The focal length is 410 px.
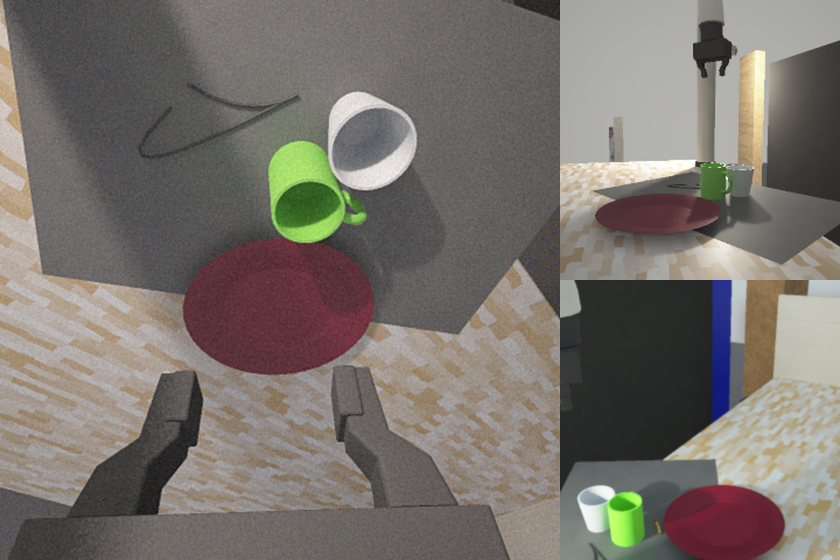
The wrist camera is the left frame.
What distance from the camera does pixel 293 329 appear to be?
0.600 meters

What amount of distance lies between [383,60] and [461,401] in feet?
2.051

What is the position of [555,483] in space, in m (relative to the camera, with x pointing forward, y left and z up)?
(1.034, -0.705, -0.521)

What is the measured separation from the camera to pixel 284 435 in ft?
2.638

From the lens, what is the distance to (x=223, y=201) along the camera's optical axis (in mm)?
462

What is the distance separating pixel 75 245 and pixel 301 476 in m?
0.718

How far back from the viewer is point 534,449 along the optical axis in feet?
2.970

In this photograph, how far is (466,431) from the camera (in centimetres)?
83.3

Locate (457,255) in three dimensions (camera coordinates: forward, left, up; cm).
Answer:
(53.1, -23.2, 3.3)

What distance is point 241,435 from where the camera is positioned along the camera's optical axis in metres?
0.795

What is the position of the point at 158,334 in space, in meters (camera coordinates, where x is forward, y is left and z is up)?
(0.597, 0.177, -0.080)

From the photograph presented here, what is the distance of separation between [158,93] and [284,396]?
0.521m

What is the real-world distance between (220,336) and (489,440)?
0.653 metres

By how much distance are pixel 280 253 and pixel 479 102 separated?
10.40 inches

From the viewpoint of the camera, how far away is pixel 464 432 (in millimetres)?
836

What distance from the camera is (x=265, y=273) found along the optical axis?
528mm

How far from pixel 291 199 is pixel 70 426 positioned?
60.1 cm

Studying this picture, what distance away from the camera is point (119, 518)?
84 millimetres
